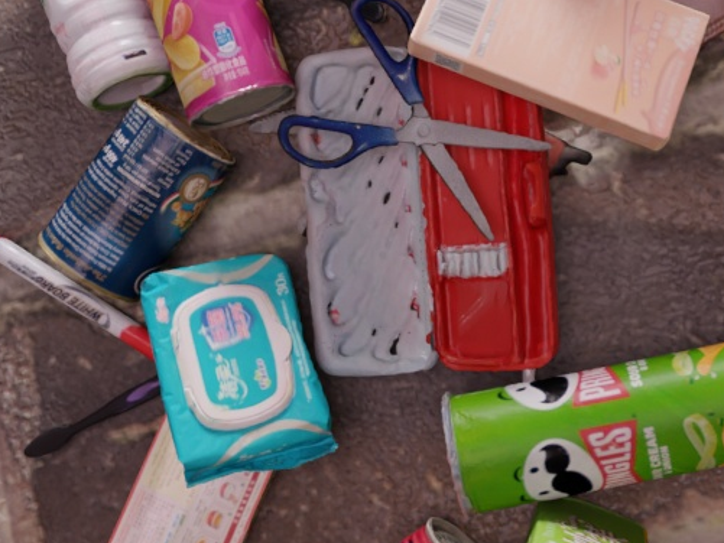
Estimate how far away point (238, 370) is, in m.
0.772
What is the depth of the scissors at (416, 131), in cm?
83.3
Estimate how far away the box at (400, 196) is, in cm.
80.3
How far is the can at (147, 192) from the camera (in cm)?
83.2
